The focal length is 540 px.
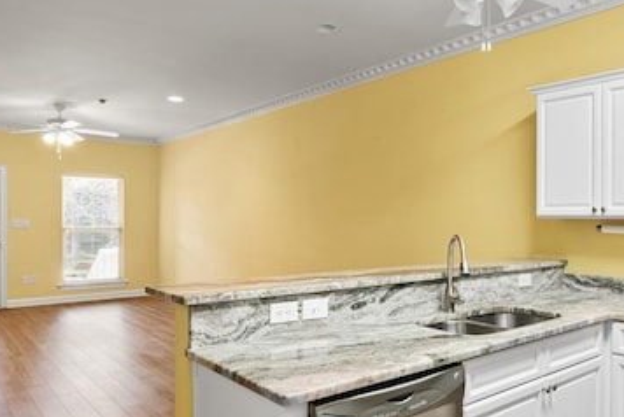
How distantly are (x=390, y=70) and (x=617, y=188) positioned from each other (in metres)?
2.54

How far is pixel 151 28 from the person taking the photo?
4297 millimetres

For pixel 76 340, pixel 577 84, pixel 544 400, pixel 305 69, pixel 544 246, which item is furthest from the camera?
pixel 76 340

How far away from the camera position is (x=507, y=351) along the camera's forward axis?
2003 millimetres

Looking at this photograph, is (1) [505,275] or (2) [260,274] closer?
(1) [505,275]

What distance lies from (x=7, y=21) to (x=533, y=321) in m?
4.12

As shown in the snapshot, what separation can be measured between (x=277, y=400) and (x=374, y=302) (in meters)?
1.03

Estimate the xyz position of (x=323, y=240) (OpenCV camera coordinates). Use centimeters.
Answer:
(14, 34, 562)

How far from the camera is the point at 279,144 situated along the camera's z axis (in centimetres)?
636

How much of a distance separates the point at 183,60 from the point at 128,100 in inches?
77.6

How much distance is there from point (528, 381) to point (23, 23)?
418 cm

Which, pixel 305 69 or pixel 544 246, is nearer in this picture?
pixel 544 246

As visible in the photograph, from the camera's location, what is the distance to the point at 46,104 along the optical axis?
711cm

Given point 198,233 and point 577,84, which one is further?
point 198,233

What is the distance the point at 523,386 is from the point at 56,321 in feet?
22.5

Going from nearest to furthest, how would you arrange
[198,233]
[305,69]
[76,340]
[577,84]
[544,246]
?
1. [577,84]
2. [544,246]
3. [305,69]
4. [76,340]
5. [198,233]

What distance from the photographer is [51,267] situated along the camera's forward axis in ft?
29.7

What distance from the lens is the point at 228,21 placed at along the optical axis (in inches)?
160

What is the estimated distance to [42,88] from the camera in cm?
630

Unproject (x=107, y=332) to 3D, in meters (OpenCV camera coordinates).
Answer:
(-2.31, 1.44, 6.74)

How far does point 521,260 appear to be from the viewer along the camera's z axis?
336cm

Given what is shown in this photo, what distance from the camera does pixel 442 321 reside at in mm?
2444

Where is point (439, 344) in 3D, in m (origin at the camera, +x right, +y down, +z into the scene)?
(0.47, 0.50, 1.95)
